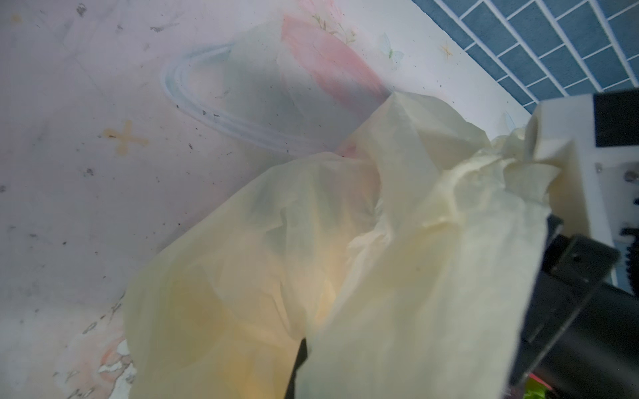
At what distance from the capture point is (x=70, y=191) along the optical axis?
0.450 ft

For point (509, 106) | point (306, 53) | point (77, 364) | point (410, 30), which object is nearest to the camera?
point (77, 364)

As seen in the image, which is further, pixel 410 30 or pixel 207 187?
pixel 410 30

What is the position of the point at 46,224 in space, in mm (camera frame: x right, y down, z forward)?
(-155, 5, 131)

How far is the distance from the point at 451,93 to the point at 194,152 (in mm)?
400

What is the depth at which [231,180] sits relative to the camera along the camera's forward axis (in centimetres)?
18.2

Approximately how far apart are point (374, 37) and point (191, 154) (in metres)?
0.271

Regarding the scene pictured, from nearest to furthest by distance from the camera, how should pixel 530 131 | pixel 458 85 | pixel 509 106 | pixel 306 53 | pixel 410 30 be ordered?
pixel 530 131 < pixel 306 53 < pixel 410 30 < pixel 458 85 < pixel 509 106

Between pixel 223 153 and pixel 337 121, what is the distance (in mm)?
124

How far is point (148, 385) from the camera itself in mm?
137

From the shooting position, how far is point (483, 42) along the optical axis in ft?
1.439

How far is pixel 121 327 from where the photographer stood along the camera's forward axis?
0.141 metres

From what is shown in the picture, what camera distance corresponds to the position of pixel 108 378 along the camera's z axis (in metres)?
0.135

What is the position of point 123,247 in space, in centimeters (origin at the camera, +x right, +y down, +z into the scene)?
(-12.3, 2.0, 14.6)

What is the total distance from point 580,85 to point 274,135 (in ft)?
2.276

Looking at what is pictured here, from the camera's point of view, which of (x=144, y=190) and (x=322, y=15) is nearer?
(x=144, y=190)

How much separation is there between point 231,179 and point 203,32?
11.7 cm

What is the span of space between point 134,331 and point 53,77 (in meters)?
0.157

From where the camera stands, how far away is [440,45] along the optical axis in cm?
37.3

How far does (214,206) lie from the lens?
0.174 m

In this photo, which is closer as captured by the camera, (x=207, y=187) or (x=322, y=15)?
(x=207, y=187)

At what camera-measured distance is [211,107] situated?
0.597ft

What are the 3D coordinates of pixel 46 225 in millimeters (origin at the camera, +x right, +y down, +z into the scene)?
(-155, 6, 131)
